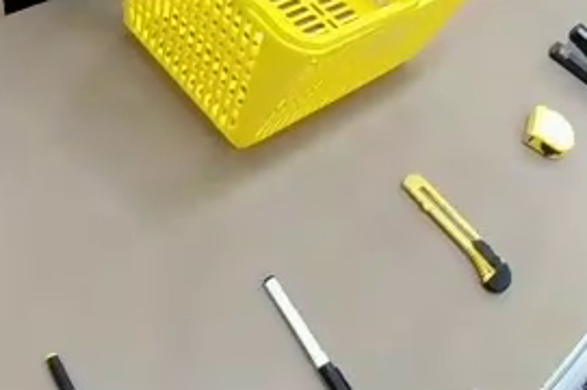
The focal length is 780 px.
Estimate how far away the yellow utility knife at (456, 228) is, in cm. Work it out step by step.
True size ≈ 14.6 cm
Edges: (412, 173), (506, 289)
Size in pixels = √((506 − 412)² + (289 − 173)²) = 149 px
Depth = focal length × true size / size in pixels = 780 × 14.6 / 149 = 76.4 cm
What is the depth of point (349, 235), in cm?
70.7
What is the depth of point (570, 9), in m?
1.032
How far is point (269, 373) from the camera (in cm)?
61.2
